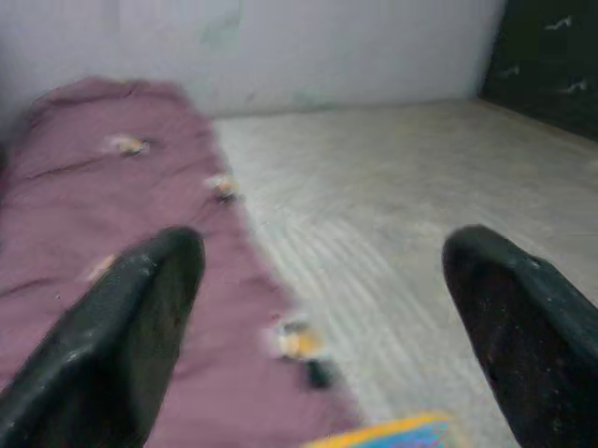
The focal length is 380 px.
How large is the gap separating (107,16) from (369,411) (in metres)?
1.145

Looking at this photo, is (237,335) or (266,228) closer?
(237,335)

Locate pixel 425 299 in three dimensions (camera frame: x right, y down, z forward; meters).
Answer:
(0.197, 0.119, 0.603)

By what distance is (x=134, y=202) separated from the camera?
29.86 inches

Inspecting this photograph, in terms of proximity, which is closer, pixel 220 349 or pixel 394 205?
pixel 220 349

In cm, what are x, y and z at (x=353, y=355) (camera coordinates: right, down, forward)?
(7.0, 17.5, 50.8)

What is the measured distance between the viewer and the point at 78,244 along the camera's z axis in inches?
25.37

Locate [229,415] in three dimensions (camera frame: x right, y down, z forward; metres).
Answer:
(-0.077, 0.206, 0.407)

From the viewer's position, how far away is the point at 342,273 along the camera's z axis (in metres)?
0.645

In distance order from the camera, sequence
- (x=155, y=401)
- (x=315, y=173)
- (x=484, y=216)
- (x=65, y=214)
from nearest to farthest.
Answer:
1. (x=155, y=401)
2. (x=65, y=214)
3. (x=484, y=216)
4. (x=315, y=173)

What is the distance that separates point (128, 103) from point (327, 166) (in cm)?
58.0

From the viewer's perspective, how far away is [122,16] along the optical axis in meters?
1.039

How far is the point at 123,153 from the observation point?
3.011 ft

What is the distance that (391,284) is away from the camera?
0.628 meters

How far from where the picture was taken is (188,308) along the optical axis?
95 millimetres

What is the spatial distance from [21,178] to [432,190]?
92.1 cm

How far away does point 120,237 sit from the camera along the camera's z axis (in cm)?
66.1

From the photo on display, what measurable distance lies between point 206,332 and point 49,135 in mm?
730

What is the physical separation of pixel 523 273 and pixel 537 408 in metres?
0.023

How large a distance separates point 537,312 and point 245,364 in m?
0.439

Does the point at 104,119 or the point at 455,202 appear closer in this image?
the point at 455,202

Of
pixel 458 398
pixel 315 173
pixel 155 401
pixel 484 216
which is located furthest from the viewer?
pixel 315 173

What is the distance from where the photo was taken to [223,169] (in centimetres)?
92.0
